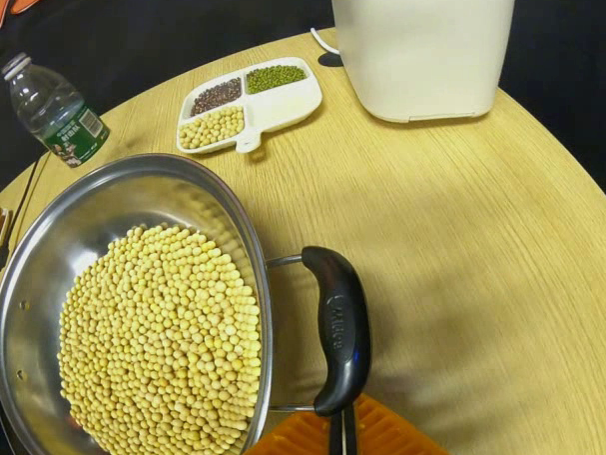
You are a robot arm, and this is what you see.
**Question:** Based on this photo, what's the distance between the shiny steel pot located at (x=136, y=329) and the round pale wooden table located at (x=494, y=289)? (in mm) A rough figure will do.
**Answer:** 246 mm

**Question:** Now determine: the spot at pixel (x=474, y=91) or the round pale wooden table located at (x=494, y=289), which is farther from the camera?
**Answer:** the spot at pixel (x=474, y=91)

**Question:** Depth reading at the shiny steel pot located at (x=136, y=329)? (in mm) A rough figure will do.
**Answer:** 203 mm

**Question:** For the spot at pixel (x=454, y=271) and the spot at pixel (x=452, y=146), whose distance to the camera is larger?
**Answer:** the spot at pixel (x=452, y=146)

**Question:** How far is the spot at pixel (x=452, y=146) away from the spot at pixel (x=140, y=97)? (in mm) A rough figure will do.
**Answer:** 483 mm

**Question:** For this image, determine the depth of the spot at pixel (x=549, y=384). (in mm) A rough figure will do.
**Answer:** 119 mm

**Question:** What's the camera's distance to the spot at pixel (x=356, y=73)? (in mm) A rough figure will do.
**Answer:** 243 mm

